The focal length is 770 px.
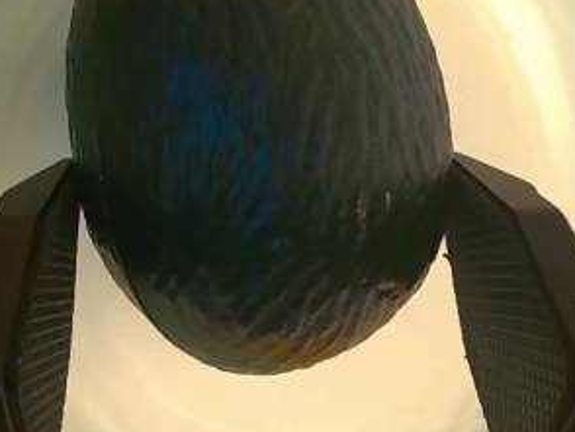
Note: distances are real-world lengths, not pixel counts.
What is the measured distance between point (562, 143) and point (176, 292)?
147 millimetres

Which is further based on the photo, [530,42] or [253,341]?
[530,42]

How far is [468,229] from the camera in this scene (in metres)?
0.129

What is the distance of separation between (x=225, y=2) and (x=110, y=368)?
0.316 feet

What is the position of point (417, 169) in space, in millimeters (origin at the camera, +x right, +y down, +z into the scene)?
(19, -7, 116)

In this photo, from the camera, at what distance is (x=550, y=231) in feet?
0.372

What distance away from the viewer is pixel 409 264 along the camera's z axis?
4.81 inches

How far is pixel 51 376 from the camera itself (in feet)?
0.344

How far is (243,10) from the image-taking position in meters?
0.101

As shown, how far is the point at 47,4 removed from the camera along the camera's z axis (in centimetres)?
15.6

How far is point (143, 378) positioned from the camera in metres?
0.173

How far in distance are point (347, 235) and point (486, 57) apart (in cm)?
12.0

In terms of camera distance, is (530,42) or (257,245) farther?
(530,42)

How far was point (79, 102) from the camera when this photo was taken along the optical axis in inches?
4.49

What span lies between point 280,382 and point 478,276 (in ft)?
0.259

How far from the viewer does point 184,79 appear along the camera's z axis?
4.02 inches

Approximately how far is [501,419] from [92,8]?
8.5 cm

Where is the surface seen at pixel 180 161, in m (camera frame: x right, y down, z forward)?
(-0.015, -0.008, 0.105)

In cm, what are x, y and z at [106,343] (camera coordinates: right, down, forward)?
(-4.0, 2.8, 16.8)

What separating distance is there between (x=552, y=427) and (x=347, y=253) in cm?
3.3

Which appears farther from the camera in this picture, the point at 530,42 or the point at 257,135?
the point at 530,42
